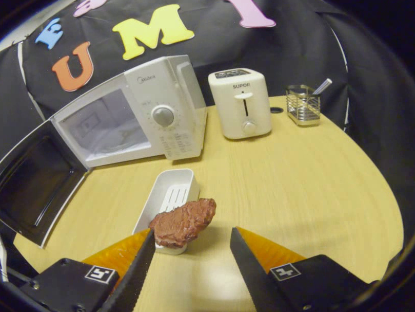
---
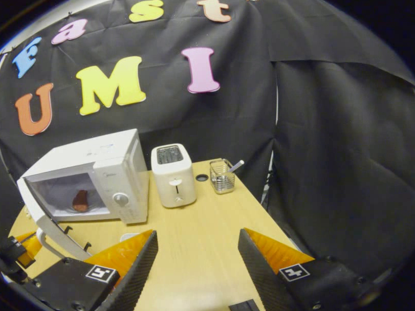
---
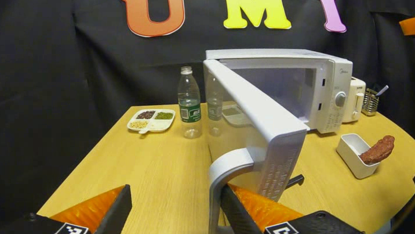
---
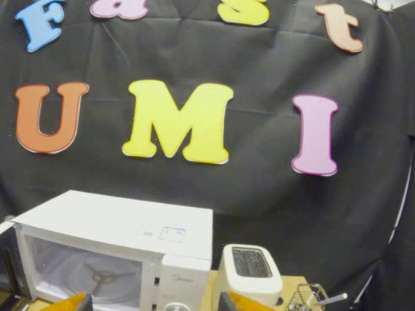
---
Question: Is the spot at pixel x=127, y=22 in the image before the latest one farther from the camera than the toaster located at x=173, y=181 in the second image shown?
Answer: yes

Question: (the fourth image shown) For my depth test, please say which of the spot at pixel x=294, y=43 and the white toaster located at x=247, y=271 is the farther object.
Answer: spot at pixel x=294, y=43

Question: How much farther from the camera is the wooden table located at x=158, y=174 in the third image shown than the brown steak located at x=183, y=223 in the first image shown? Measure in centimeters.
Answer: 21.0

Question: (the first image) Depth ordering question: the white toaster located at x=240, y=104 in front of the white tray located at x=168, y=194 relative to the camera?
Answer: no

